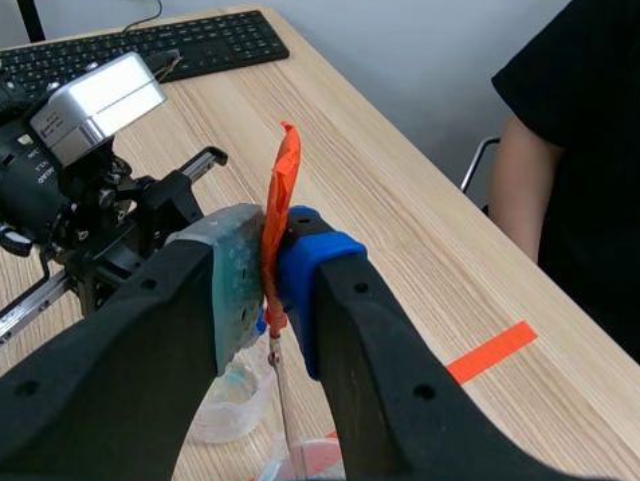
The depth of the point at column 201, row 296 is 10.0 cm.
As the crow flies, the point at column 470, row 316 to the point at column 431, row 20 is 53.1 cm.
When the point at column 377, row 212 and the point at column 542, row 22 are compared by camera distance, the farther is the point at column 542, row 22.
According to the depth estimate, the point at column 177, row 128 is 63.7 cm from the camera.
